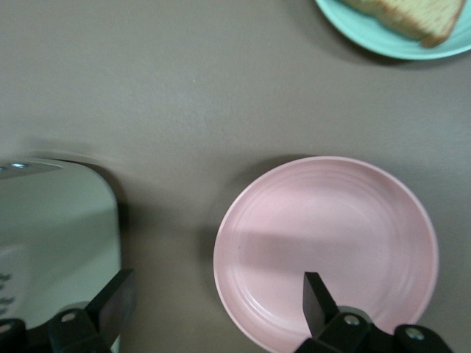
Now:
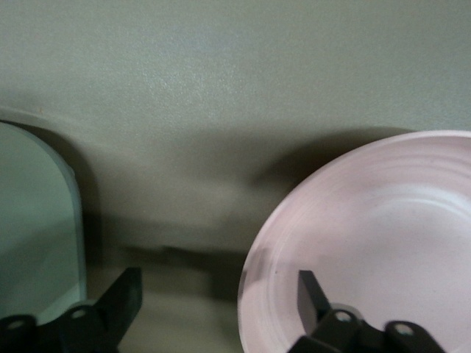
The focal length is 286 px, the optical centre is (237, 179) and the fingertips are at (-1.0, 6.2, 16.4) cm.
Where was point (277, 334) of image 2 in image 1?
[243, 289]
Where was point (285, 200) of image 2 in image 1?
[237, 199]
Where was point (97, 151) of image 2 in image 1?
[126, 176]
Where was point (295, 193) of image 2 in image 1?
[243, 194]
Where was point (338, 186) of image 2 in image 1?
[271, 190]
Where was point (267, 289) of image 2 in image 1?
[233, 257]
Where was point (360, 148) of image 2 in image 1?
[282, 165]
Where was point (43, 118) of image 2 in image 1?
[93, 158]
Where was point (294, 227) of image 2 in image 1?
[247, 217]
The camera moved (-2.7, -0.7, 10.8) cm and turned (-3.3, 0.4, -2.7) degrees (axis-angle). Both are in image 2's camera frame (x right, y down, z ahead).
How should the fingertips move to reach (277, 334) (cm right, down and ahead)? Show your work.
Same point in image 1: (243, 289)
Lens distortion: small
With the camera's turn undone = (243, 289) rotated by (3.3, -0.4, 2.7) degrees = (236, 271)
Disparity in y = 271 − 334 = -63 px
Pixels from centre = 271 − 179 = 92 px
Depth = (focal length × move down − pixels from centre × move ahead) ÷ disparity = (286 × (-0.7) − 92 × 10.8) ÷ (-63) = (-200.2 − 993.6) ÷ (-63) = -1193.8 ÷ (-63) = 18.9 cm
Right of the camera ≈ 2.7 cm
Down from the camera ≈ 10.4 cm
From the fingertips = (right, down, depth) − fingertips = (2.7, 10.4, 18.9) − (-1.0, 6.2, 16.4) = (3.7, 4.2, 2.5) cm
Is that point where the fingertips would close? no
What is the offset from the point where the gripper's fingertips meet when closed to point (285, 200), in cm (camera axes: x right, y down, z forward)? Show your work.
Same point in image 1: (237, 199)
Lens distortion: small
With the camera's turn undone = (237, 199) rotated by (3.3, -0.4, 2.7) degrees = (234, 182)
Disparity in x = 234 − 285 = -51 px
Pixels from centre = 234 − 237 = -3 px
Depth = (focal length × move right − pixels from centre × move ahead) ÷ disparity = (286 × (-2.7) − (-3) × 10.8) ÷ (-51) = (-772.2 − (-32.4)) ÷ (-51) = -739.8 ÷ (-51) = 14.5 cm
Right of the camera = (x − centre x) × depth ÷ focal length = (285 − 237) × 14.5 ÷ 286 = 2.4 cm
Down from the camera = (y − centre y) × depth ÷ focal length = (200 − 179) × 14.5 ÷ 286 = 1.1 cm
From the fingertips = (right, down, depth) − fingertips = (2.4, 1.1, 14.5) − (-1.0, 6.2, 16.4) = (3.4, -5.1, -1.9) cm
Is that point where the fingertips would close? no
